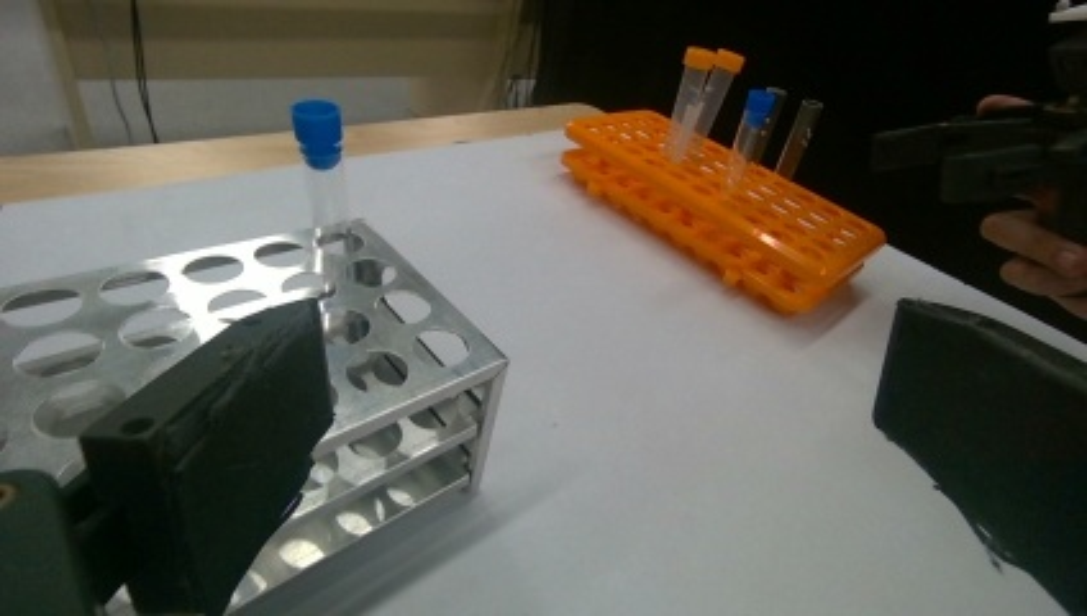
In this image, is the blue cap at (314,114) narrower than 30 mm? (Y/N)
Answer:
Y
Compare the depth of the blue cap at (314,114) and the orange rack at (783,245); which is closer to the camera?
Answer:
Looks like the blue cap.
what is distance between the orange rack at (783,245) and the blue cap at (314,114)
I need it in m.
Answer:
Close to 0.301 m.
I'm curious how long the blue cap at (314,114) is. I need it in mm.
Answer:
22 mm end to end.
